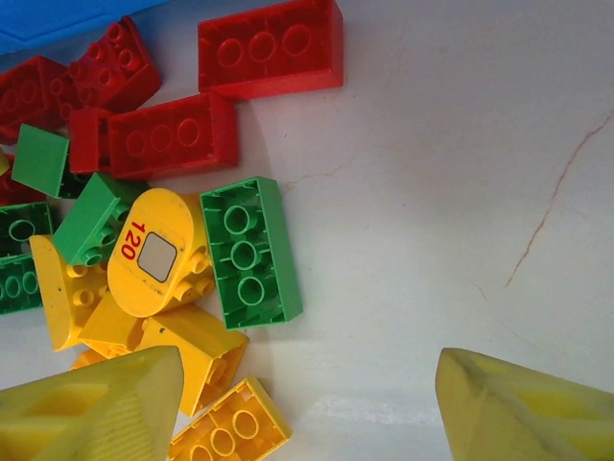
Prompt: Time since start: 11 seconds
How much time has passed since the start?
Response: 11 seconds have passed since the start.

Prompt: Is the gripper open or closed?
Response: Open

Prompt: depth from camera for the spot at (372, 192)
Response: approx. 167 millimetres

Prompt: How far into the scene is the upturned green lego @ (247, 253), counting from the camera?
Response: approx. 174 millimetres

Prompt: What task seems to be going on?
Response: The gripper seems to be picking up or sorting toy building bricks.

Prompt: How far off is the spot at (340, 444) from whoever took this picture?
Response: approx. 175 millimetres

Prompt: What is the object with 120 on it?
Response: It is a rounded yellow toy brick.

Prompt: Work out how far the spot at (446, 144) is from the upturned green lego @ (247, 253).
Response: approx. 98 millimetres

